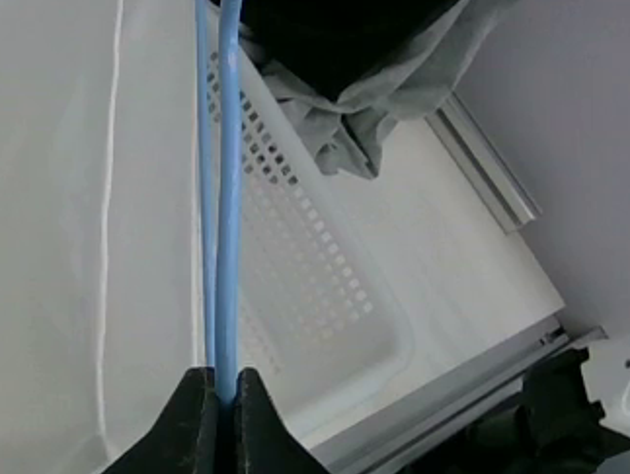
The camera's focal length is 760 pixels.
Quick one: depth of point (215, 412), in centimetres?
Around 11.6 cm
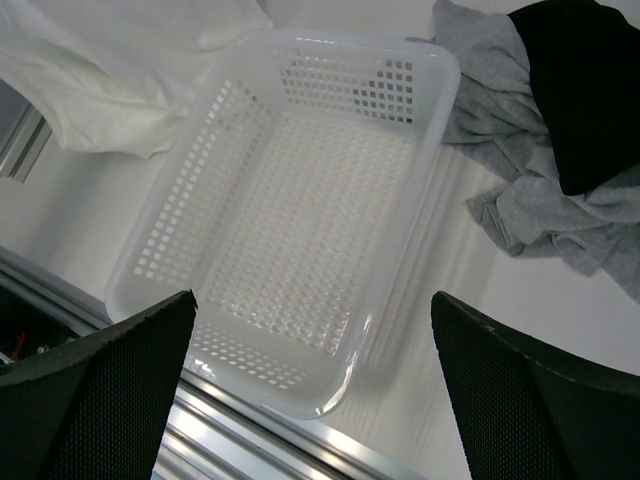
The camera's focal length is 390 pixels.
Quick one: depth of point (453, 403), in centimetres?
Around 12.6 cm
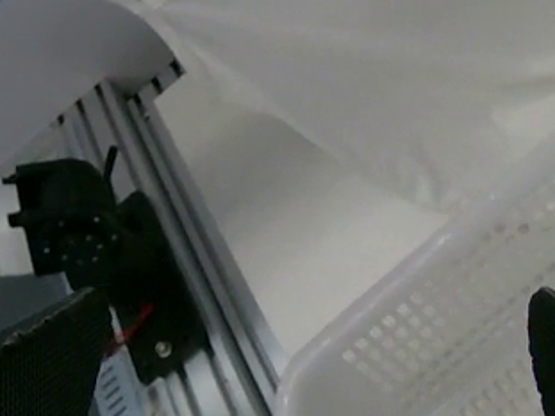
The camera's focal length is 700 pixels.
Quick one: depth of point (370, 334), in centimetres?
Around 40.3 cm
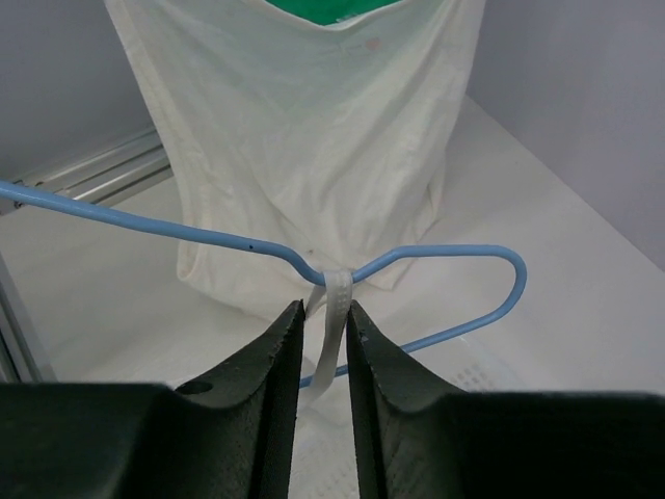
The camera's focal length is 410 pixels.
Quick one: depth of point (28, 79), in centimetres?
Around 49.9 cm
